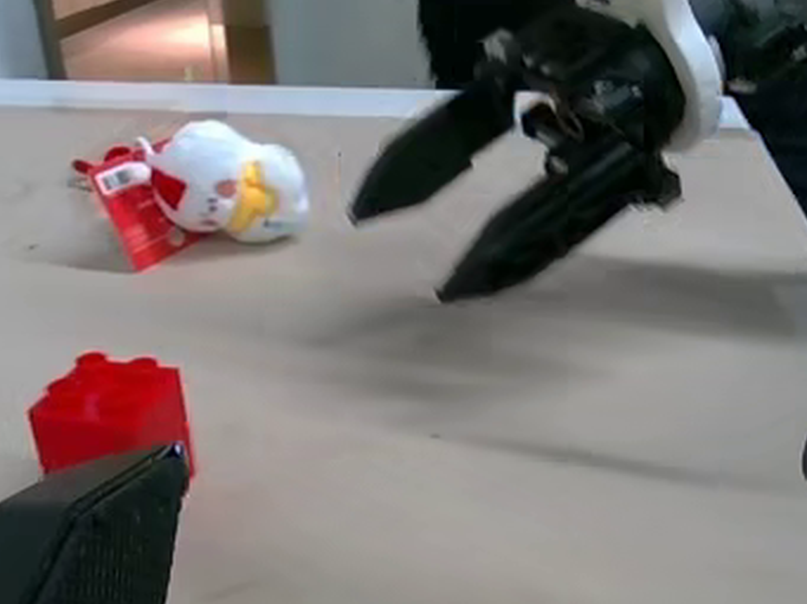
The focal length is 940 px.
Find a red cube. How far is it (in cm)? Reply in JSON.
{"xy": [110, 408], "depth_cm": 25.1}
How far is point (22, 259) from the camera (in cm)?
44.5
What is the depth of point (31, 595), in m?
0.07
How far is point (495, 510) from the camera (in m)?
0.27
